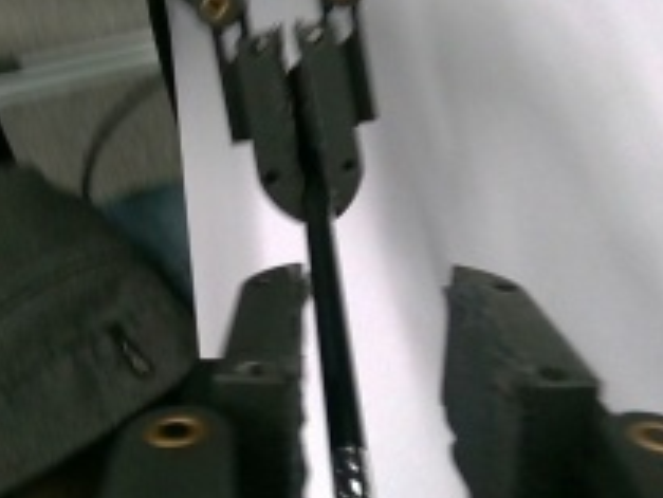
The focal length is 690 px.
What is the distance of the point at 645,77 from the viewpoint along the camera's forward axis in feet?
0.90

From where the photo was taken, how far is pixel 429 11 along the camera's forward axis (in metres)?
0.30

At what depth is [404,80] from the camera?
28.7 cm

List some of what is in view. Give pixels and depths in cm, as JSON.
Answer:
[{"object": "thin black brush", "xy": [328, 318], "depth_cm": 13.0}]

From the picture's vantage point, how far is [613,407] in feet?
0.69

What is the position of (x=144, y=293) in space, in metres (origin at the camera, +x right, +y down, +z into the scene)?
(-0.079, 0.019, 0.288)

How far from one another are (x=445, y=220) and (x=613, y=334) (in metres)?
0.07

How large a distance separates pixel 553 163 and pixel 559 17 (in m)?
0.07

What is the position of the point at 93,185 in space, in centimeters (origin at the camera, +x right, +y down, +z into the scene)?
(-37.9, -10.1, 108.7)

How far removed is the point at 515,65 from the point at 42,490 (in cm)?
25.0

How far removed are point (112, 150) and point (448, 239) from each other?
0.97 meters

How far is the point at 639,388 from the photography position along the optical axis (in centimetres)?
21.3

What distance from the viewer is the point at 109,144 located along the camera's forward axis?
1.12 metres

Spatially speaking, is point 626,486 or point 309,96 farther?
point 309,96

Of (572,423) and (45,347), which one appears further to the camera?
(45,347)

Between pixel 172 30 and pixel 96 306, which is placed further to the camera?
pixel 172 30

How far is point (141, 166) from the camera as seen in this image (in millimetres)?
1094

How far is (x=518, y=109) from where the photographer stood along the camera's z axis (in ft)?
0.89
